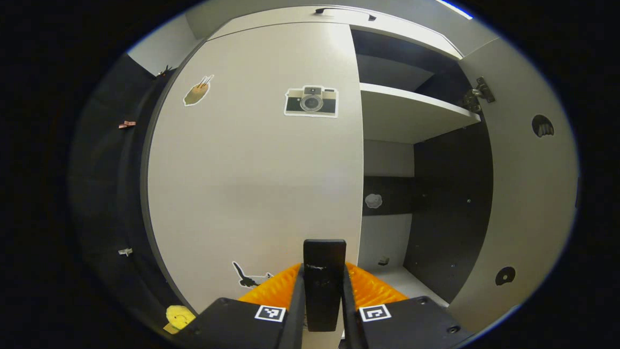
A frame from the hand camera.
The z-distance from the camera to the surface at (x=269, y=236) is 5 in.
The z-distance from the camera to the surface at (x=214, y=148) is 6 in.
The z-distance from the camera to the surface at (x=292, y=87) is 6 in.
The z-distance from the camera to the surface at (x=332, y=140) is 6 in.
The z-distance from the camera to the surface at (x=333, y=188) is 5 in.
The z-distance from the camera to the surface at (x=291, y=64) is 6 in.
